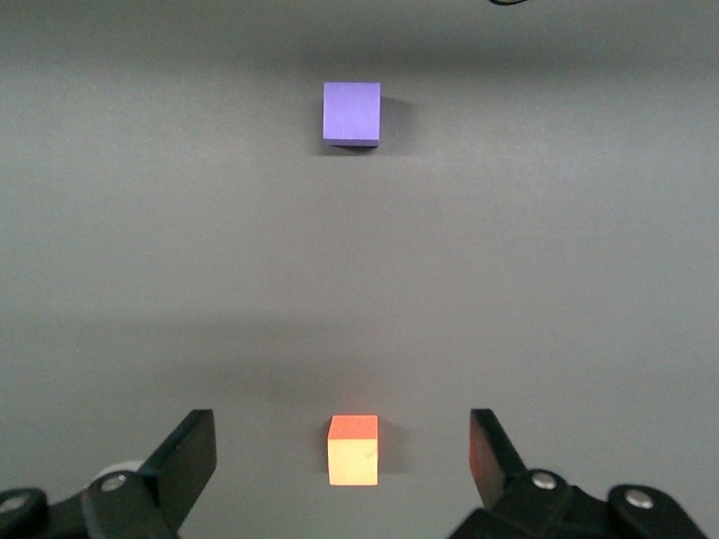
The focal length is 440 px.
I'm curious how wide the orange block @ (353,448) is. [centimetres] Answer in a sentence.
The physical width of the orange block @ (353,448) comes out to 6.3 cm.

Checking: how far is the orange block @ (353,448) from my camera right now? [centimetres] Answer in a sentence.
The estimated depth of the orange block @ (353,448) from the camera is 53.4 cm.

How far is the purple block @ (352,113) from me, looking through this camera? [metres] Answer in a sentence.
The distance between the lens and the purple block @ (352,113) is 0.472 m.

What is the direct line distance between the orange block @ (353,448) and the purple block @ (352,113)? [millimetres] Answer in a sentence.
As the crow flies, the orange block @ (353,448) to the purple block @ (352,113) is 395 mm.

